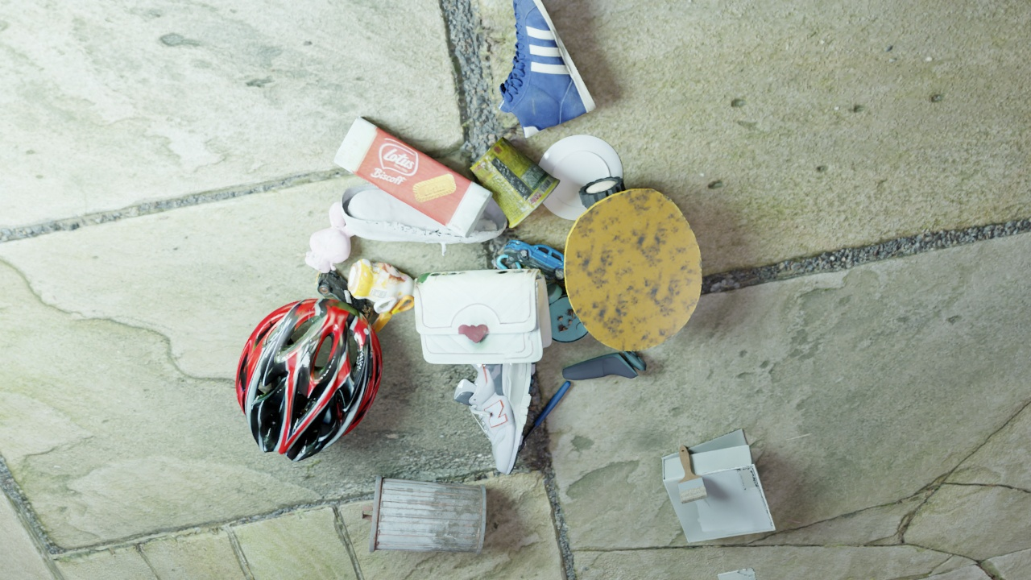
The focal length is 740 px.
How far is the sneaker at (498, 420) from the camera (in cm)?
125.7
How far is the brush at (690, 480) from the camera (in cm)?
130.2
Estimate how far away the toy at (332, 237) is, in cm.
112.8
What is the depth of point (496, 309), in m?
1.095
